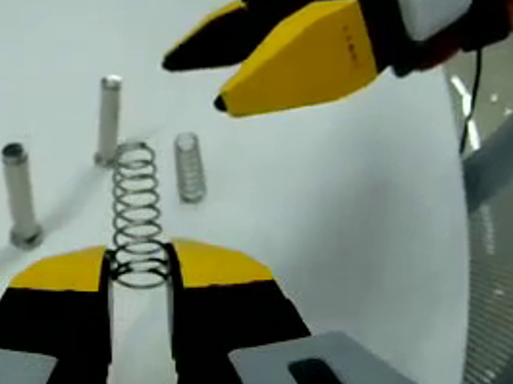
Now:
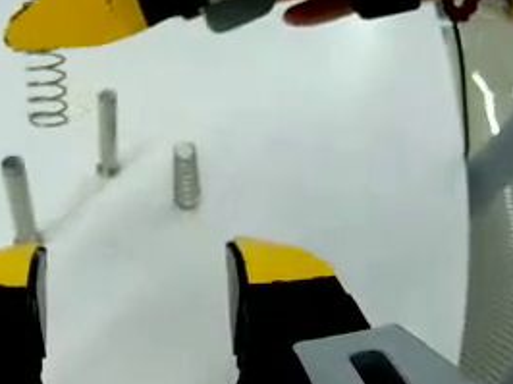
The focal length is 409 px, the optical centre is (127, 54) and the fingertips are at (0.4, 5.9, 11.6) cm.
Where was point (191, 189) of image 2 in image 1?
[194, 181]
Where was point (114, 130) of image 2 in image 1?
[117, 119]
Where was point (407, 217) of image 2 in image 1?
[410, 213]
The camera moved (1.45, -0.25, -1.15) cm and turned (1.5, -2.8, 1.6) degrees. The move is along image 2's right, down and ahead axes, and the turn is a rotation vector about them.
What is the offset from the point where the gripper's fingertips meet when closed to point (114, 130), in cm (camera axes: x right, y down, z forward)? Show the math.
Same point in image 1: (117, 119)
Lens distortion: small
Corrected for the turn = (117, 119) rotated by (-1.5, 2.8, -1.6) degrees = (139, 130)
Disparity in x = 139 - 114 = 25 px
Pixels from centre = 139 - 127 = 12 px
Depth = (focal length * move right - pixels from centre * move ahead) / disparity = (409 * 1.45 - 12 * (-1.15)) / 25 = (593.05 - (-13.8)) / 25 = 606.85 / 25 = 24.3 cm
Right of the camera = (x - centre x) * depth / focal length = (114 - 127) * 24.3 / 409 = -0.8 cm
Down from the camera = (y - centre y) * depth / focal length = (130 - 54) * 24.3 / 409 = 4.5 cm
Offset = (right, down, depth) - fingertips = (-0.8, 4.5, 24.3) - (0.4, 5.9, 11.6) = (-1.2, -1.4, 12.7) cm
Would closing now pinch that exact spot? no
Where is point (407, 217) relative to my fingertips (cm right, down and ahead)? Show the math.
Same point in image 1: (410, 213)
Lens distortion: too large to triangulate
Estimated depth ~ 20.8 cm
Right of the camera ~ 18.5 cm
Down from the camera ~ 10.8 cm
Offset = (right, down, depth) - fingertips = (18.5, 10.8, 20.8) - (0.4, 5.9, 11.6) = (18.1, 4.9, 9.2) cm
Would closing now pinch that exact spot? no
